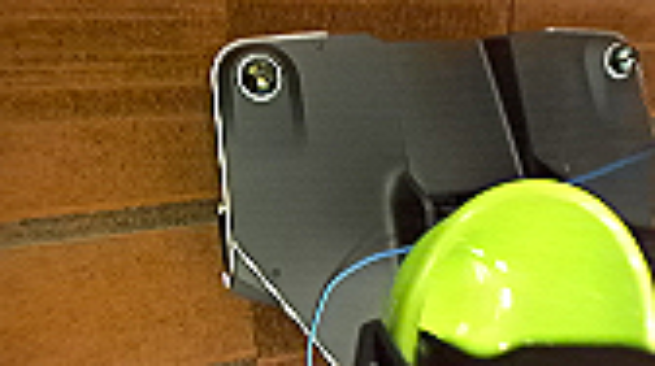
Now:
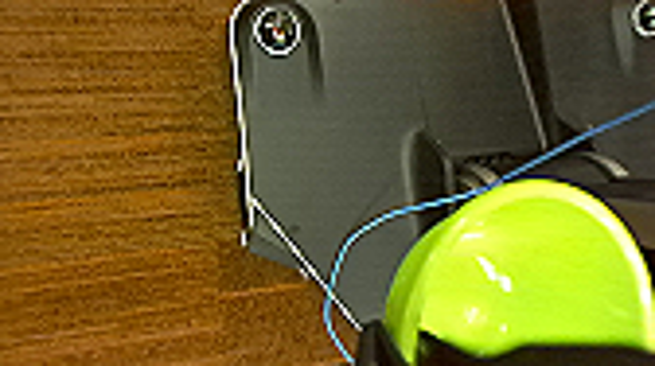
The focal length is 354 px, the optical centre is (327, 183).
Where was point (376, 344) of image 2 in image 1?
on the gripper
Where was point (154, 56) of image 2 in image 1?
out of view
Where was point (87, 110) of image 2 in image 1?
out of view
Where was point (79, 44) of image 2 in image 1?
out of view
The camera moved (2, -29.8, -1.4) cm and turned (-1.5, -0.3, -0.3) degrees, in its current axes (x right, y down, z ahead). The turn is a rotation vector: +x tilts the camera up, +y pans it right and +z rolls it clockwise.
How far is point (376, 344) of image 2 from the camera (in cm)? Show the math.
Same point in image 1: it moves with the camera, so can't triangulate
Estimated depth: about 10.6 cm
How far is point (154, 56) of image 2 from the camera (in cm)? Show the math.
Same point in image 1: out of view, so can't triangulate
Estimated depth: about 65.3 cm
